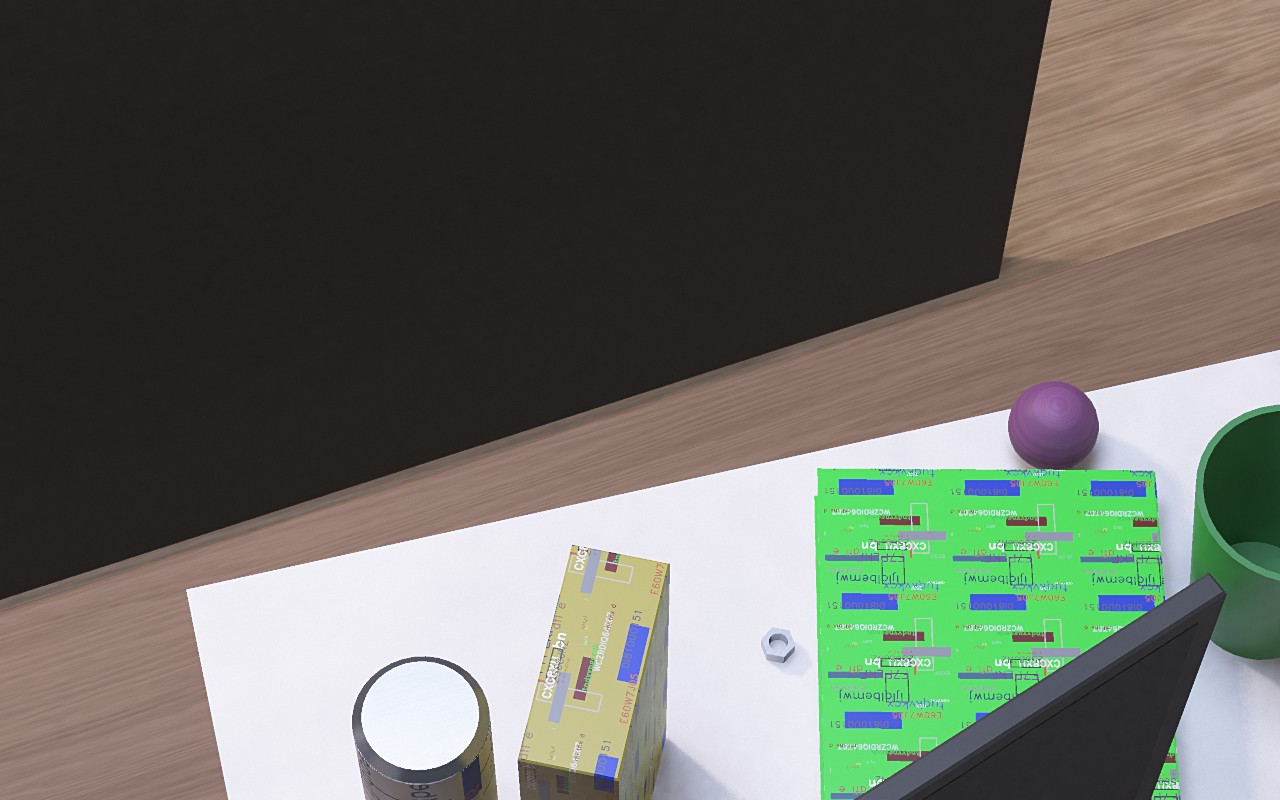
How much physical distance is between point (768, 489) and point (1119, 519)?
0.155 meters

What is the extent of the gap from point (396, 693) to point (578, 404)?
3.208ft

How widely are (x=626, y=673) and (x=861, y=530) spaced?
0.218 meters

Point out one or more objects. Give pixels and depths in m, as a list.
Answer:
- ball (1053,426): 1.433 m
- nut (778,636): 1.422 m

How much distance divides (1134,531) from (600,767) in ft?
1.039

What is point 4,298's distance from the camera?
1.879 metres

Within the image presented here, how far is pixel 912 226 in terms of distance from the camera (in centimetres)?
219.2

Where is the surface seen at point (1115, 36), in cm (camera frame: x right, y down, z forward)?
(34.6, -26.4, 240.0)

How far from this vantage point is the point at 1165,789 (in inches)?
53.69

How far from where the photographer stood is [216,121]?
180.6 centimetres

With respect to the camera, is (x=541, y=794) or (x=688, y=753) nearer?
(x=541, y=794)

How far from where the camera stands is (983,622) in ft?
4.592

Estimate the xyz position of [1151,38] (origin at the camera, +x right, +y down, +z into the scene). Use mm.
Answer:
(372, -263, 2399)

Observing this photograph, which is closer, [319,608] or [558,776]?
[558,776]

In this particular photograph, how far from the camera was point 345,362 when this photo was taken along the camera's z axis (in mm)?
2078

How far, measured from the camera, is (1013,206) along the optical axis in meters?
2.330

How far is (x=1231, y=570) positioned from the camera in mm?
1343

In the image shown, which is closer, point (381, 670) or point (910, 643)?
point (381, 670)
